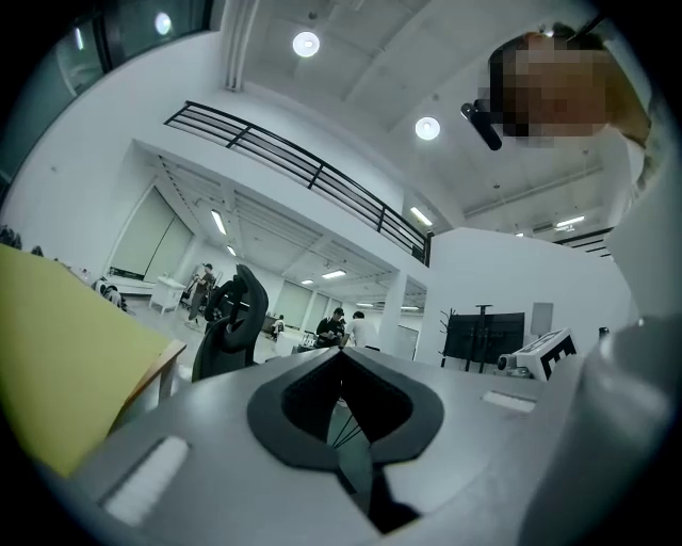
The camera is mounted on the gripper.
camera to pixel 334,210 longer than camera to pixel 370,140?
nope

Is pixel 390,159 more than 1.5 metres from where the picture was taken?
yep

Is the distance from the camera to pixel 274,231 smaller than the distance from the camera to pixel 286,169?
nope

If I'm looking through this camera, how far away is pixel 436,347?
2.56 metres

